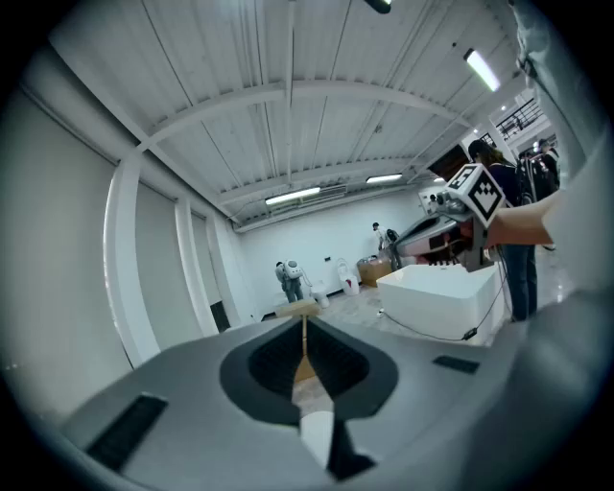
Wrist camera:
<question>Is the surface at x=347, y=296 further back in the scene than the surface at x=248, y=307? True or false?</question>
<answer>True</answer>
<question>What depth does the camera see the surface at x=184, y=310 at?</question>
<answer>Around 125 centimeters.</answer>
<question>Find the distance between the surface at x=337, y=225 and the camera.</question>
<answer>The camera is 409 centimeters from the surface at x=337, y=225.</answer>
